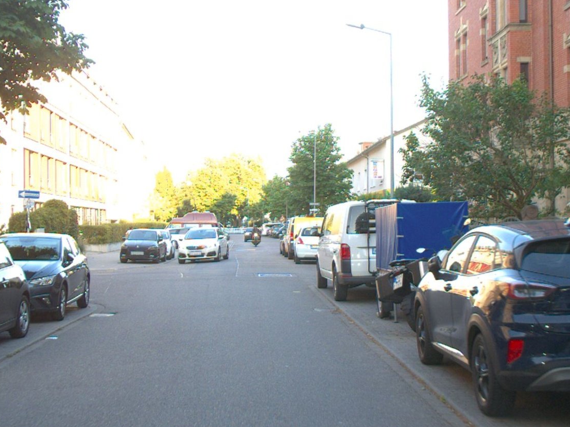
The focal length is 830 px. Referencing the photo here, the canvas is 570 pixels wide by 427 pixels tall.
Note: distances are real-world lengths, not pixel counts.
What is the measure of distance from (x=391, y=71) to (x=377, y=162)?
116ft

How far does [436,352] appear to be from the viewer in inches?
362

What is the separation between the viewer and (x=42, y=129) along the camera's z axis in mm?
62981

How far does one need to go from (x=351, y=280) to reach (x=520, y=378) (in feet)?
34.0

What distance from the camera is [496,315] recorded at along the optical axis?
6587mm

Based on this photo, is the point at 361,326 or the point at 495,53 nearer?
the point at 361,326

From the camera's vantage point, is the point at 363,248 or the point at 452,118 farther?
the point at 452,118

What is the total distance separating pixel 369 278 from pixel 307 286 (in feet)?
16.4

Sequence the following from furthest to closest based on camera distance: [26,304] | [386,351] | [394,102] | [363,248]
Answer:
1. [394,102]
2. [363,248]
3. [26,304]
4. [386,351]

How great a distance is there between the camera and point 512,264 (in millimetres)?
6758

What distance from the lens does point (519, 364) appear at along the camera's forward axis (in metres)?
6.37

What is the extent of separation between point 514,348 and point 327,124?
209 feet

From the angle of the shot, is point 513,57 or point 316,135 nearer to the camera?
point 513,57

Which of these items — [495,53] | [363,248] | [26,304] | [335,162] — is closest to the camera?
[26,304]

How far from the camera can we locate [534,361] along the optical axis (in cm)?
629

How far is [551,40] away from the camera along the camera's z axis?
31763 millimetres

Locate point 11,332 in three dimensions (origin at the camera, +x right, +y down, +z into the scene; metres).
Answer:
(-3.87, 1.60, 11.65)

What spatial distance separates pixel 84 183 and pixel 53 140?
12740 millimetres

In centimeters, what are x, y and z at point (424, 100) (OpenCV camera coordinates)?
(330, -256, 1986)

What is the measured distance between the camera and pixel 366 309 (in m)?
15.5

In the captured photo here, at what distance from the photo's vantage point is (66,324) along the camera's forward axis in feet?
45.3

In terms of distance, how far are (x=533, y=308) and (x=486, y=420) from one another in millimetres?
944

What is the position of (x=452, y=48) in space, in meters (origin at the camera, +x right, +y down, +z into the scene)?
(9.37, -8.80, 46.80)
